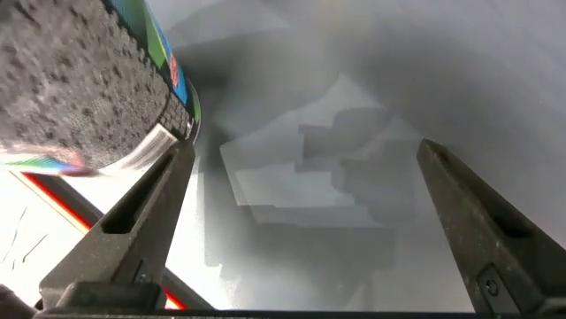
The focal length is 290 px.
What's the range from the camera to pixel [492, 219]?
9 cm.

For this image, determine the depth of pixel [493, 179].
16 cm.

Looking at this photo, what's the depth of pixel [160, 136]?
11 cm.

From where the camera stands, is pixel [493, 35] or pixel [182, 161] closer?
Pixel [182, 161].

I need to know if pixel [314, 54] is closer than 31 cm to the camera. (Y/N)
Y.

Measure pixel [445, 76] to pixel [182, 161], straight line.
16 cm.

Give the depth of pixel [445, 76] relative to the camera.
17 cm.

